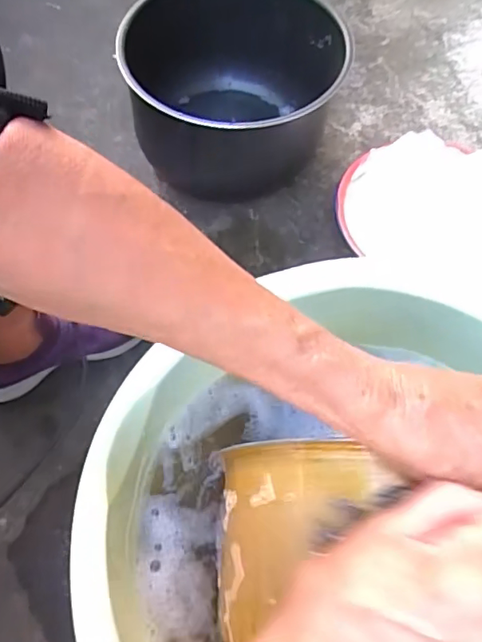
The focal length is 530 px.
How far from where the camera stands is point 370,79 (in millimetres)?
746

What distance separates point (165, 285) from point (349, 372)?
0.089 meters

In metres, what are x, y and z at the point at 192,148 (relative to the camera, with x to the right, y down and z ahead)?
(-0.055, -0.189, 0.577)

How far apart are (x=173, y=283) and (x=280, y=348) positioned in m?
0.054

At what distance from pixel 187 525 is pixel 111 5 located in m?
1.022

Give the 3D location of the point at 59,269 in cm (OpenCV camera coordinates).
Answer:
(-6.9, -2.0, 19.4)

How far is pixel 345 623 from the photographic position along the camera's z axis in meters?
0.204

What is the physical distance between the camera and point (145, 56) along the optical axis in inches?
24.74

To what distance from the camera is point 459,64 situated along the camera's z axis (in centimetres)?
77.4

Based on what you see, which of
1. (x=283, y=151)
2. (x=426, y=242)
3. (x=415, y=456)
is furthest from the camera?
(x=283, y=151)

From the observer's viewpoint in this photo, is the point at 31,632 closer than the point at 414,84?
Yes

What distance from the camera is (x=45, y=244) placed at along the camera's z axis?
18.8 centimetres

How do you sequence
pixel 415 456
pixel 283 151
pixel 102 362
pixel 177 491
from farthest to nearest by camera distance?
pixel 102 362, pixel 283 151, pixel 177 491, pixel 415 456

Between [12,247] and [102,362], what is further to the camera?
[102,362]

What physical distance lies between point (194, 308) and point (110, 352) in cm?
46.4

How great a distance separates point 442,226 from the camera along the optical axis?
0.527 metres

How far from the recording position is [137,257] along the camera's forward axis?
0.203 meters

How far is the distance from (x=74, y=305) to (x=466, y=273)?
0.407 m

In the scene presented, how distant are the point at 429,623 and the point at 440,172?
0.437 metres

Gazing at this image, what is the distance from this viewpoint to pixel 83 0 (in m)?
1.019

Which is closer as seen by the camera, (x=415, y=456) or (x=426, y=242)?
(x=415, y=456)

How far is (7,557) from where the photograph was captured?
0.554 m

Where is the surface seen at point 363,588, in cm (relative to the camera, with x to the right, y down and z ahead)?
(4.4, 10.0, 20.7)
